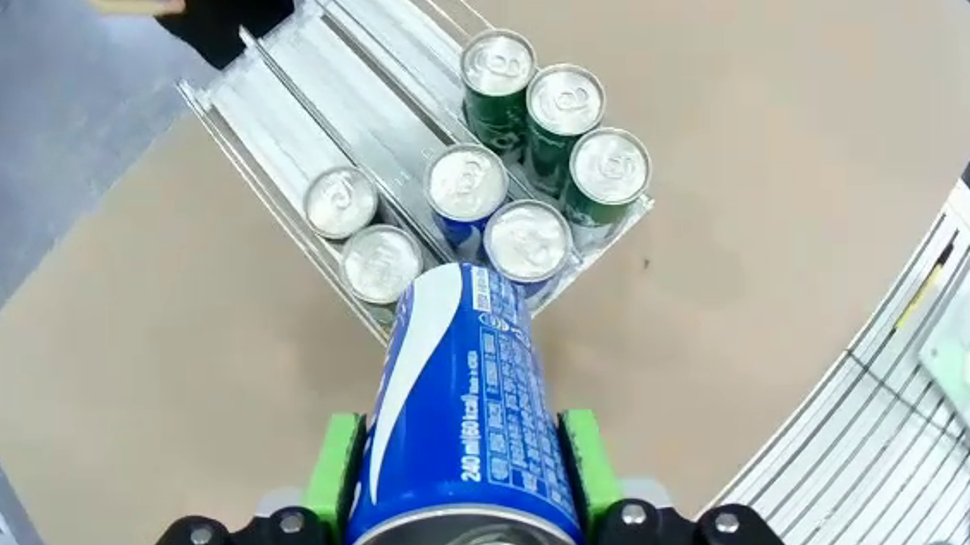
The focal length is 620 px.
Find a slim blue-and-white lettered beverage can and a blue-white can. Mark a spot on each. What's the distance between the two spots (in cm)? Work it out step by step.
Slim blue-and-white lettered beverage can: at (465, 540), depth ≈ 9.9 cm
Blue-white can: at (465, 176), depth ≈ 38.5 cm
Gap across the image ≈ 9.6 cm
Depth gap = 38.5 - 9.9 = 28.6 cm
Distance = sqrt(gap across the image^2 + depth gap^2) = sqrt(9.6^2 + 28.6^2) = 30.2 cm
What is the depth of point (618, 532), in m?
0.10
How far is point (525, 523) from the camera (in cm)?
9.8
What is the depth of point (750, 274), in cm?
49.9
